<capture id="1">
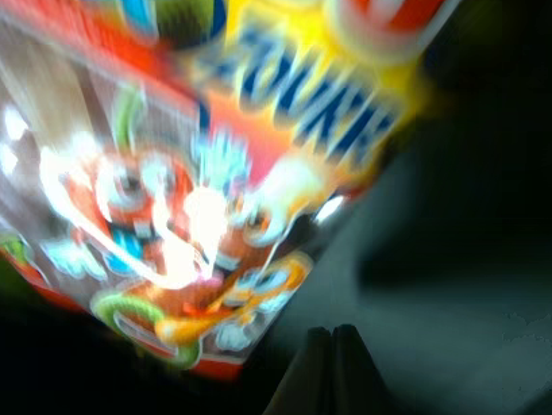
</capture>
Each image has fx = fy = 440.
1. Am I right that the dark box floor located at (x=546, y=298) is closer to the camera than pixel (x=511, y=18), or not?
Nope.
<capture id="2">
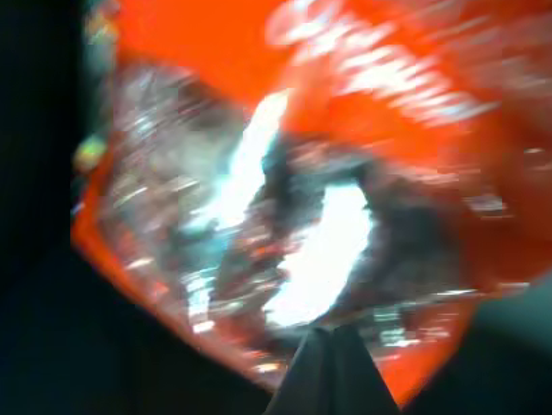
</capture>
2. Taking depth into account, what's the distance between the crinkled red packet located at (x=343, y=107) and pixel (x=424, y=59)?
0.020 metres.
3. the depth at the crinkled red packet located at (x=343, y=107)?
0.094 metres.
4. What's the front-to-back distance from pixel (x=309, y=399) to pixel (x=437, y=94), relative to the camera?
0.023 metres.
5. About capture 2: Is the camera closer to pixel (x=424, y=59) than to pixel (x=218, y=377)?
Yep.
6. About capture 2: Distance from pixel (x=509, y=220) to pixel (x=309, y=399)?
0.064 metres.
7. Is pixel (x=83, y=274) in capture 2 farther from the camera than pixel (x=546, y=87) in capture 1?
Yep.
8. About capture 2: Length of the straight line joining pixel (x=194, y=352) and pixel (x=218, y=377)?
0.012 metres.
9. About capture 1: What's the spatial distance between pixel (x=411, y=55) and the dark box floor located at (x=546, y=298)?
0.068 metres.
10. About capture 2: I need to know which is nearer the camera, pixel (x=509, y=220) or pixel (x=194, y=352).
Pixel (x=509, y=220).
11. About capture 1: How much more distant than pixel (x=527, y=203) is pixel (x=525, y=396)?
0.026 metres.
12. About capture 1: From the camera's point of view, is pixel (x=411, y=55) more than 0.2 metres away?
Nope.
